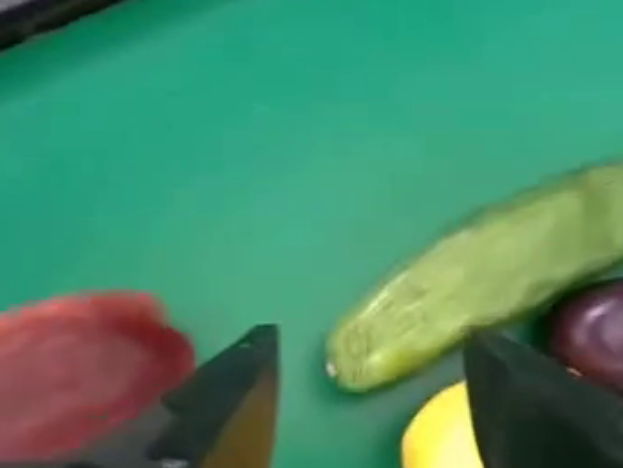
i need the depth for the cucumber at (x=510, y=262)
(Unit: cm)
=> Depth: 19.9 centimetres.
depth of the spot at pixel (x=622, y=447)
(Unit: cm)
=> Roughly 6.2 centimetres.
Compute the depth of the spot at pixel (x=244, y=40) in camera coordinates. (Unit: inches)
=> It's 10.7 inches away.
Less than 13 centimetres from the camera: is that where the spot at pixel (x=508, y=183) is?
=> No
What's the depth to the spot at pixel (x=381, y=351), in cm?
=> Around 19.4 centimetres.
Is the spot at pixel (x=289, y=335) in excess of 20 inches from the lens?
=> No
